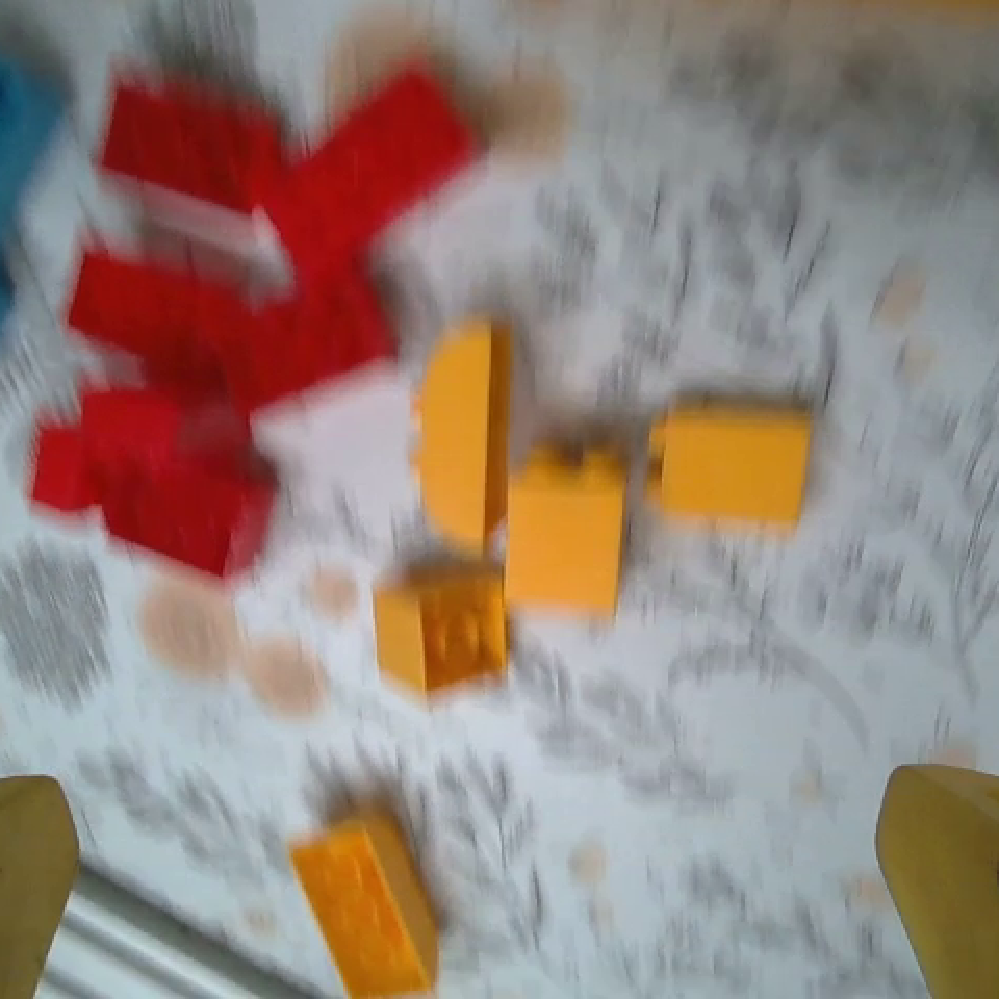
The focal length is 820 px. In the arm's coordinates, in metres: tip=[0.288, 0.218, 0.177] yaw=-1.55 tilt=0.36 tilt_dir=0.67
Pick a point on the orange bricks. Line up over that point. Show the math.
Orange bricks: pixel (565, 510)
Going straight down, the gripper lands at: (579, 554)
Offset right in the picture ≈ -0.004 m
Offset up in the picture ≈ 0.012 m
Picture right, in the arm's axes = (cos(yaw), sin(yaw)) = (cos(-1.55), sin(-1.55)) = (0.021, -1.000)
Picture up, in the arm's axes = (-sin(yaw), cos(yaw)) = (1.000, 0.021)
Move = offset right × picture right + offset up × picture up = -0.004 × (0.021, -1.000) + 0.012 × (1.000, 0.021) = (0.012, 0.004) m
New position = tip + move = (0.288, 0.218) + (0.012, 0.004) = (0.300, 0.222) m
Distance to move = √(0.012² + 0.004²) = 0.013 m
Lined up before moving (within 0.02 m)? 0.013 < 0.02, so yes
